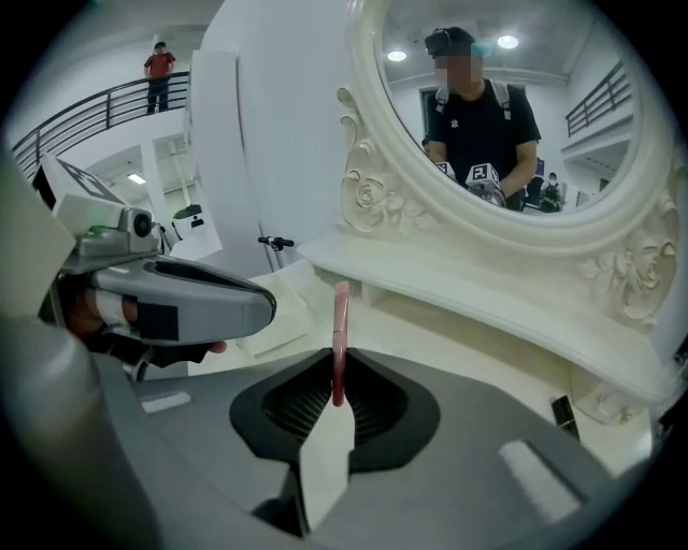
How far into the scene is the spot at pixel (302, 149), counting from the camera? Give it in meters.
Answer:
Roughly 0.420 m
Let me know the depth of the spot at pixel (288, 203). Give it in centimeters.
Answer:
Roughly 58.2 cm
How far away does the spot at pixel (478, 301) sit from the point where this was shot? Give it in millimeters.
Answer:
Roughly 156 mm
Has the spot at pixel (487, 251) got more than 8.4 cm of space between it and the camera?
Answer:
Yes
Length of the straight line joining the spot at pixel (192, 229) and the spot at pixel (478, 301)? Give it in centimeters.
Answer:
Roughly 250.4 cm
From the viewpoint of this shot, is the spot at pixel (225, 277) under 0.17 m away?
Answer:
Yes
